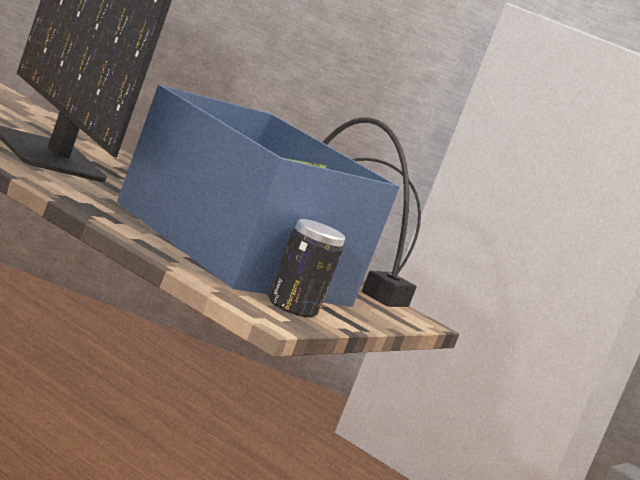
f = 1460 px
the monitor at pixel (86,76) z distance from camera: 8.6 ft
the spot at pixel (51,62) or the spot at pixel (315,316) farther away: the spot at pixel (51,62)
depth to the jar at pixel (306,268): 7.4 ft
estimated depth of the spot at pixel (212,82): 15.5 ft
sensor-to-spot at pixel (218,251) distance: 7.6 ft
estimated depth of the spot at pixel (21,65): 9.5 ft
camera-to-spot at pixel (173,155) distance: 8.0 ft
